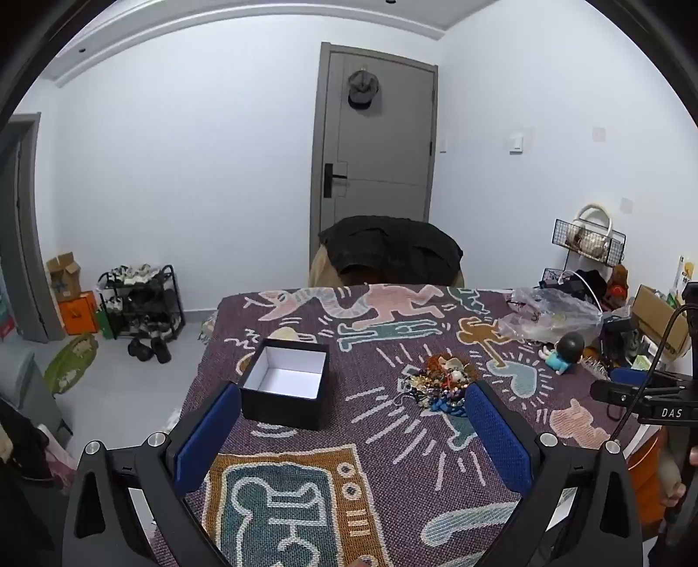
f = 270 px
The camera is separated from the surface at (478, 320) by 60.9 cm.
The camera is separated from the surface at (511, 448) by 6.6 cm.
The depth of the surface at (503, 169) is 110.9 cm.
The 3D distance between the surface at (503, 169) and the surface at (511, 448) comes to 147.8 cm.
Checking the surface at (337, 272) against the surface at (203, 129), the one with less depth is the surface at (337, 272).
The distance from the camera to the surface at (175, 144) is 126.4 cm.
